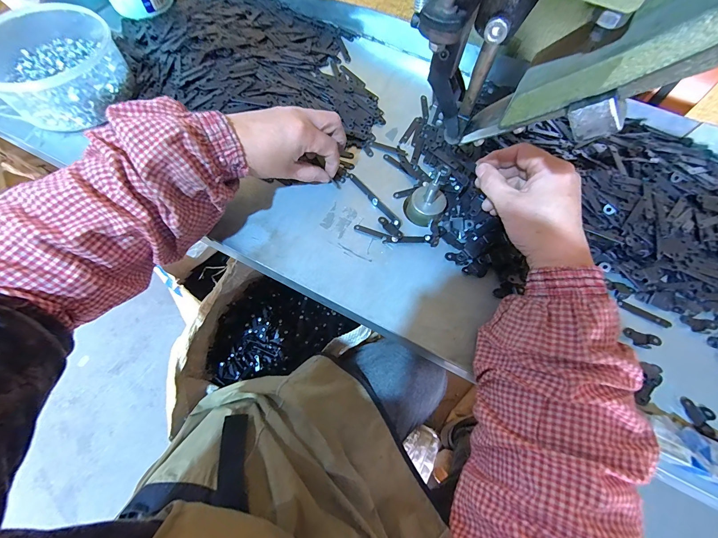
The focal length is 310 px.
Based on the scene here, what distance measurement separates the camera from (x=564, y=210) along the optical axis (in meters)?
0.250

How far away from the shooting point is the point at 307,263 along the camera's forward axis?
0.333 metres

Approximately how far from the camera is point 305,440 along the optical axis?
41.3 centimetres

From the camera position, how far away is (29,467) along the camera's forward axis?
94.2 cm

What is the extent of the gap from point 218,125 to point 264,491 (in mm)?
398

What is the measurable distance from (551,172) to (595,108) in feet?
0.350

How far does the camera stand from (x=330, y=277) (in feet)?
1.074

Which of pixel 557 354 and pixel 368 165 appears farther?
pixel 368 165

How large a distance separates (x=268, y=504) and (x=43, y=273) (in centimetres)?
31.9

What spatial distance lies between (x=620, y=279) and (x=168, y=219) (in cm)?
45.5

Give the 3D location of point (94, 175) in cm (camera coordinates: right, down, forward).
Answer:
(-21.2, -7.5, 24.6)

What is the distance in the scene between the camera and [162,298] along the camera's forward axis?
113.2 cm

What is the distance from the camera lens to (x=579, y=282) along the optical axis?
0.236 metres

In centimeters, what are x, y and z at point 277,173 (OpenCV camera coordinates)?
(-8.4, -9.8, 31.5)

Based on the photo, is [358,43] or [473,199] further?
[358,43]

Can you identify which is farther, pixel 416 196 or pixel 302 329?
pixel 302 329

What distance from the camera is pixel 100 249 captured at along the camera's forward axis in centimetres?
25.0

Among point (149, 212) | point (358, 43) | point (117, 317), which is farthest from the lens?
point (117, 317)

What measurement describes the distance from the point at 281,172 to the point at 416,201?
0.152 metres

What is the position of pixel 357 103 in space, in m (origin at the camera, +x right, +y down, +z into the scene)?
(-0.002, -0.224, 0.416)

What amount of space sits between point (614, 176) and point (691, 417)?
263 millimetres

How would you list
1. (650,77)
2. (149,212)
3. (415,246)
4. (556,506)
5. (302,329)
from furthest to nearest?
(302,329) → (415,246) → (149,212) → (556,506) → (650,77)

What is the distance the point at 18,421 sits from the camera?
19.6cm
